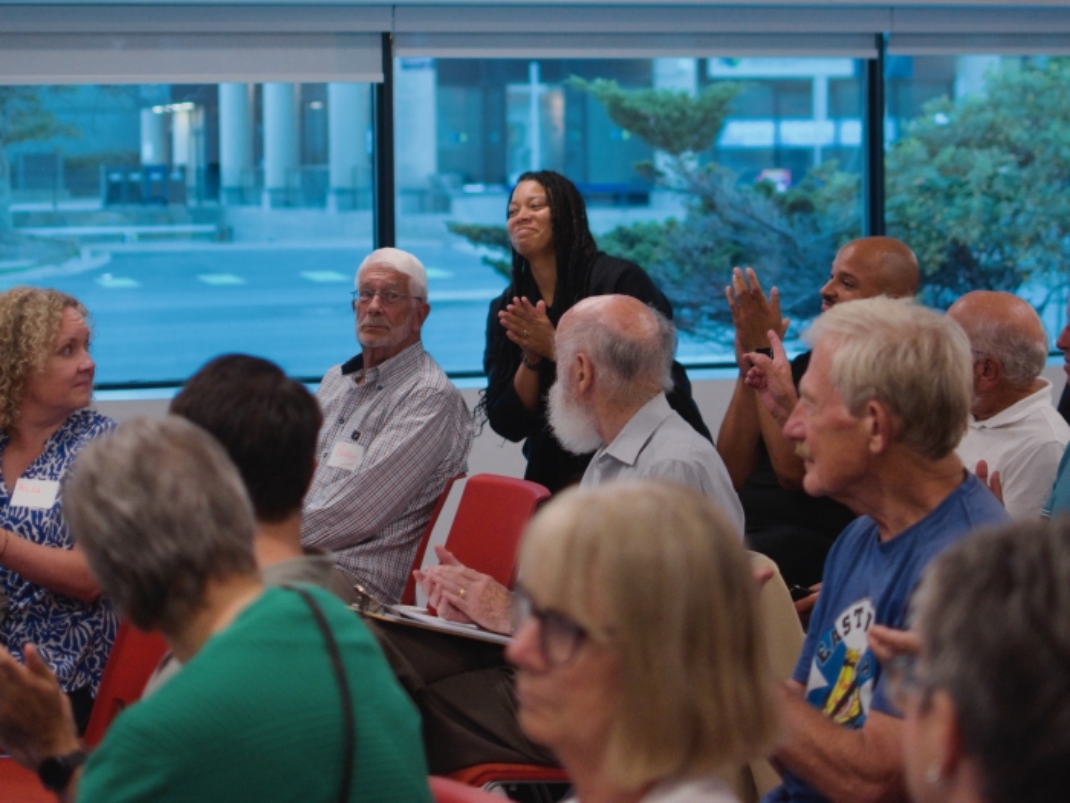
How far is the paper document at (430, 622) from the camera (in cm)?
480.9
